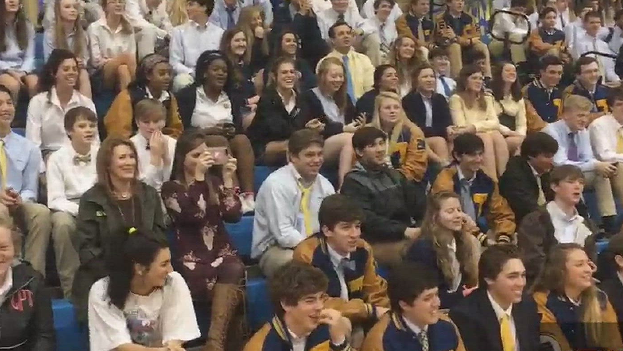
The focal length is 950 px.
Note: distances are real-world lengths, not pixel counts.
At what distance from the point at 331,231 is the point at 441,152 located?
2031mm

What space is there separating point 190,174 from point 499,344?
1.64m

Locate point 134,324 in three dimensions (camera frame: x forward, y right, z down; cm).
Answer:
(346, -64, 54)

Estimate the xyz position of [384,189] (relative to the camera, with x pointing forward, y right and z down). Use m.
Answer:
(4.92, 0.37, 0.07)

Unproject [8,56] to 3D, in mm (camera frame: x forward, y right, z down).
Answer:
(5961, -1917, -751)

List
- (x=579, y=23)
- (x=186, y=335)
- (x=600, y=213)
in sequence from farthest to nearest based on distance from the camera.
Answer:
(x=579, y=23) → (x=600, y=213) → (x=186, y=335)

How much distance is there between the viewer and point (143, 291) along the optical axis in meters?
3.49

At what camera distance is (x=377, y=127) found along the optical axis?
18.0ft

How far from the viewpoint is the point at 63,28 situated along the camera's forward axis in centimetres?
613

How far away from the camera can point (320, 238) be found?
4123mm

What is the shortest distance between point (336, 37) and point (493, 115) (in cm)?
125

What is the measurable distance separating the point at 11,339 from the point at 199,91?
2.89m

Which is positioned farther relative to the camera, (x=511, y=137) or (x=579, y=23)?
(x=579, y=23)

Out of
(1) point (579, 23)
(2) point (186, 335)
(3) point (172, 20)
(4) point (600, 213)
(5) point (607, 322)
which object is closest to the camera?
(2) point (186, 335)

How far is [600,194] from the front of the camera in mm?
6194

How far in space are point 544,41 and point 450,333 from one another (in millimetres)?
6553

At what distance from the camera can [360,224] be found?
4.47 m

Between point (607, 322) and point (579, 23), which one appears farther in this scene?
point (579, 23)

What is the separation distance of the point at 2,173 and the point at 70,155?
1.07ft

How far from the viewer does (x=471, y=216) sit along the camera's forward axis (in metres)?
5.31

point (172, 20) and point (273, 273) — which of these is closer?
point (273, 273)

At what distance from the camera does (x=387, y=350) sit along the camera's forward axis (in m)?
3.48

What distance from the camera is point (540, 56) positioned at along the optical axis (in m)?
9.35
